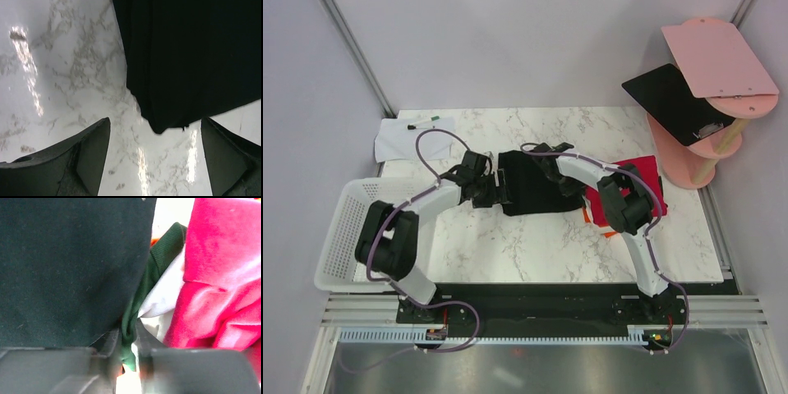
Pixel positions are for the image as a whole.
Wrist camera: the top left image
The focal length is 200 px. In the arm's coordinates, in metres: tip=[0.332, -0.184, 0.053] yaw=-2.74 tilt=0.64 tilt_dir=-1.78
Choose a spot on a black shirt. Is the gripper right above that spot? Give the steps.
Black shirt: at (209, 42)
Going straight down, the gripper lands at: (137, 102)
Gap right in the picture ≈ 0.073 m
Gap up in the picture ≈ 0.053 m
Picture right, in the arm's axes = (cos(yaw), sin(yaw)) = (cos(-2.74), sin(-2.74)) = (-0.920, -0.391)
Picture up, in the arm's axes = (-sin(yaw), cos(yaw)) = (0.391, -0.920)
Move = gap right * picture right + gap up * picture up = 0.073 * (-0.920, -0.391) + 0.053 * (0.391, -0.920) = (-0.046, -0.077) m
Goal = tip + move = (0.332, -0.184) + (-0.046, -0.077) = (0.286, -0.261) m
Length of the move = sqrt((-0.046)^2 + (-0.077)^2) = 0.090 m
Lined up (within 0.02 m)? 0.090 >= 0.02, so no
